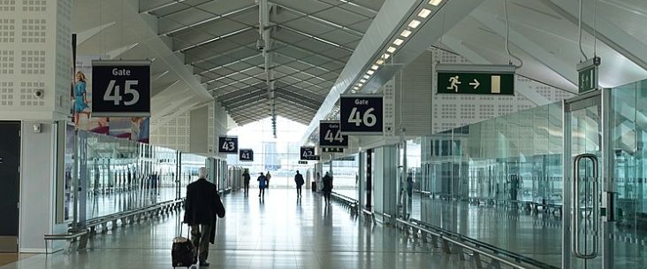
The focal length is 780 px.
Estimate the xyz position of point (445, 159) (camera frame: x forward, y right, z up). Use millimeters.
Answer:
(15639, 2451, -505)

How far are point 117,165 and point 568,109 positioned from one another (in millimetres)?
13963

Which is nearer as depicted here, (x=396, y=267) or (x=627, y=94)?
(x=627, y=94)

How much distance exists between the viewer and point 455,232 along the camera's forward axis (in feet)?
47.8

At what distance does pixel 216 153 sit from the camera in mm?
46261

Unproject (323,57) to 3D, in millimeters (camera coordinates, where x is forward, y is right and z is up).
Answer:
(32096, 17, 3175)

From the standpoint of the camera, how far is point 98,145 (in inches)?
682

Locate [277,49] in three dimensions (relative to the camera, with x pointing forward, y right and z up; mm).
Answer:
(31845, -1893, 3440)

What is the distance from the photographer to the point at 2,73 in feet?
43.7

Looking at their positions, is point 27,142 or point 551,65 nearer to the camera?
point 27,142

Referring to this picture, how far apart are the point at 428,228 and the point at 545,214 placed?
21.4 feet

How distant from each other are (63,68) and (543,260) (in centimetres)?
881

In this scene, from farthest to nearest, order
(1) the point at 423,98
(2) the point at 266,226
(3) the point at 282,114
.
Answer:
(3) the point at 282,114, (1) the point at 423,98, (2) the point at 266,226

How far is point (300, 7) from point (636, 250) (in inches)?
679

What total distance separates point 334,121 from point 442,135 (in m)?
14.8

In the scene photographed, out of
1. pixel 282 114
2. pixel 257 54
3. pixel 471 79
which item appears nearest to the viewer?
pixel 471 79

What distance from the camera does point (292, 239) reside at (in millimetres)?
16425

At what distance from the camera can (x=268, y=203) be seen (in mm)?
37356

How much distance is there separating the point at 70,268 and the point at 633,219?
25.1ft

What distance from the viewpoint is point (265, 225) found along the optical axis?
68.0 feet

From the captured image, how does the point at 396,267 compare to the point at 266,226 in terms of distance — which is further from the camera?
the point at 266,226

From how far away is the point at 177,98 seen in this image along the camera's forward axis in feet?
128

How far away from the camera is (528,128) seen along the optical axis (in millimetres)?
10668
